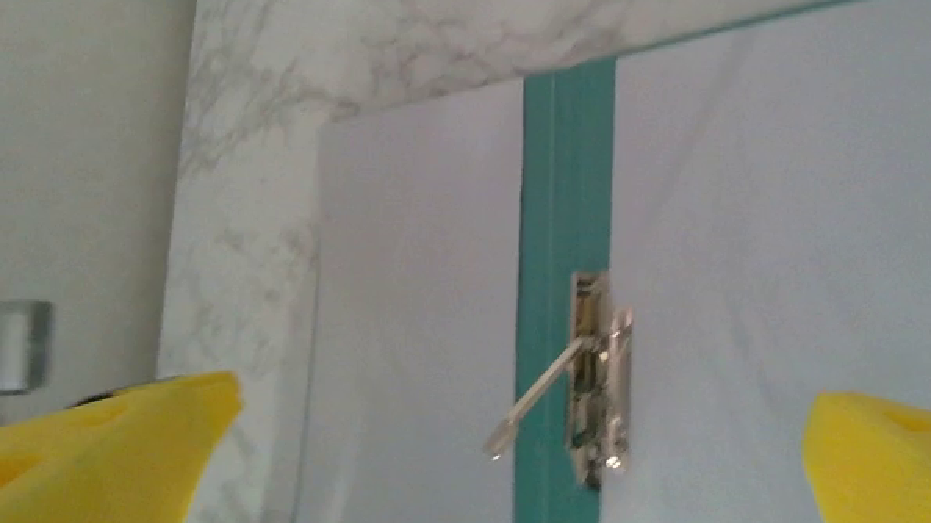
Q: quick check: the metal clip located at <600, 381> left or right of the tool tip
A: right
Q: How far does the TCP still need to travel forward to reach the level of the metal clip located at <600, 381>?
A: 14.8 centimetres
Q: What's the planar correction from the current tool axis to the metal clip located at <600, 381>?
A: right: 4.3 centimetres; down: 12.8 centimetres
